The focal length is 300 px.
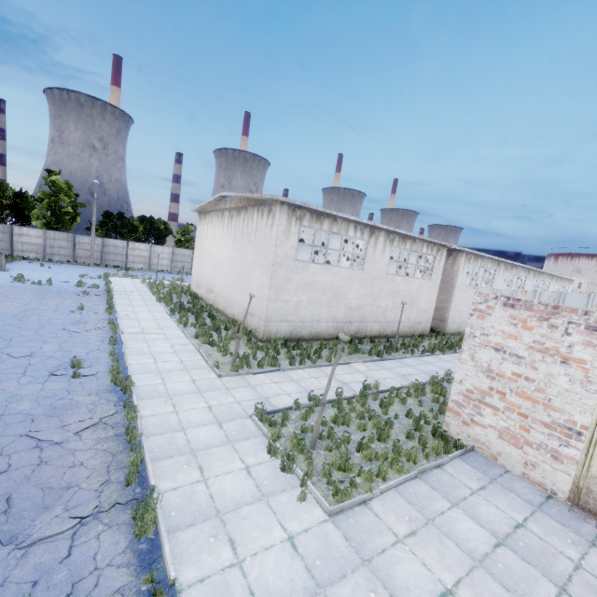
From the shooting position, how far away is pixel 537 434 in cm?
820

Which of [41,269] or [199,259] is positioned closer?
[199,259]

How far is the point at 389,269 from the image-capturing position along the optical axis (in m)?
29.9

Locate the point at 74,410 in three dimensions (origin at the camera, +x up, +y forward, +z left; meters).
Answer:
(-3.15, 8.37, 6.29)

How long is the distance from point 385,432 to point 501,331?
15.4 ft

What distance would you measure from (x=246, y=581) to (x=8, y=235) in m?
45.4

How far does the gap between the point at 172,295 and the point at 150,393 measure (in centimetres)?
1800

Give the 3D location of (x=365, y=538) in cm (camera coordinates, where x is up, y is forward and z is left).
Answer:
(-468, 581, -130)

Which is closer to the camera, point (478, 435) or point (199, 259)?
point (478, 435)

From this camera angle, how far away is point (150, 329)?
16.4m

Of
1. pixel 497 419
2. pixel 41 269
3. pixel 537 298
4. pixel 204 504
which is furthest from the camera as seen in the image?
pixel 41 269

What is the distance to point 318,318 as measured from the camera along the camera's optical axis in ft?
62.4

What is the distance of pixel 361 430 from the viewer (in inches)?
376

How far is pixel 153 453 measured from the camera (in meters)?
7.20

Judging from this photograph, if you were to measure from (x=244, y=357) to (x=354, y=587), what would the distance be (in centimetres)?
1010

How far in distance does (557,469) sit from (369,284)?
14.4 m

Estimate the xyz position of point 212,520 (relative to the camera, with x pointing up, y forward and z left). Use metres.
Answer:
(-4.24, 5.71, 1.65)

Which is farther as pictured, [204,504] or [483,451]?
[483,451]

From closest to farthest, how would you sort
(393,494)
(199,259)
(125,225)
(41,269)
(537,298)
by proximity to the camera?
(393,494) < (537,298) < (199,259) < (41,269) < (125,225)

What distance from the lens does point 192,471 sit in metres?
6.83

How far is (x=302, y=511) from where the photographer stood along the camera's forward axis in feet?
20.4

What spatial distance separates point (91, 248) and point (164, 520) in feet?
135

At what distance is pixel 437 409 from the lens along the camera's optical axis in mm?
11984
